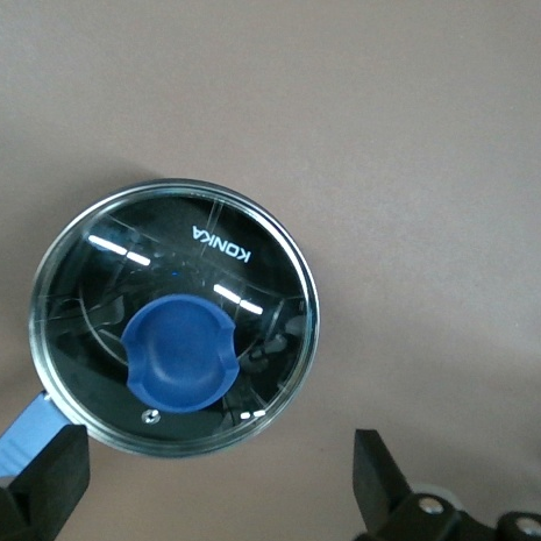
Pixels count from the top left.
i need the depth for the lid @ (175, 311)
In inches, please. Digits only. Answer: 8.7
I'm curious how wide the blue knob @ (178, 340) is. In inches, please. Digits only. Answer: 2.1
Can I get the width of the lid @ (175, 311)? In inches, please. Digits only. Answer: 6.7
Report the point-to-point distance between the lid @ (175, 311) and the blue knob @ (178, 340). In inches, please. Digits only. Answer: 0.7
